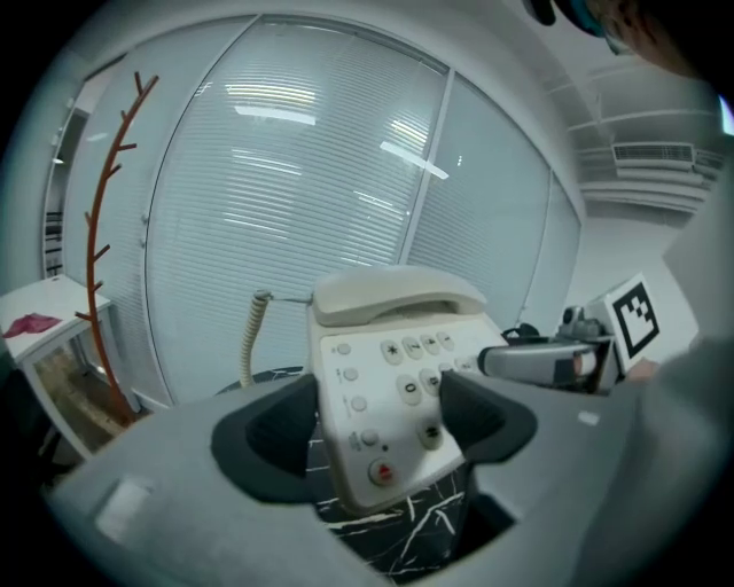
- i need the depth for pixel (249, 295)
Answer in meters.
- 0.631 m
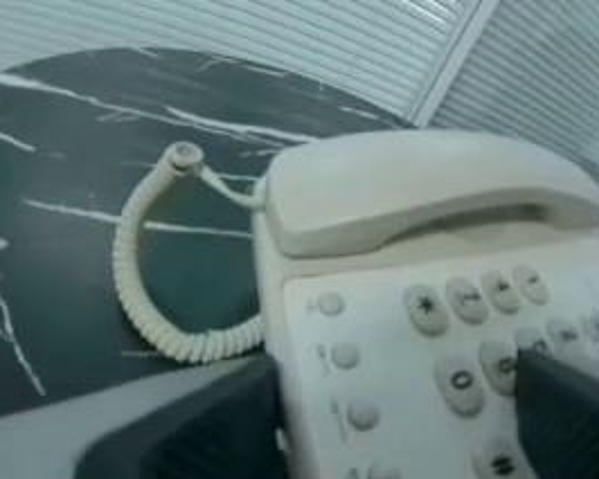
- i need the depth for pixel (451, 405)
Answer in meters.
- 0.083 m
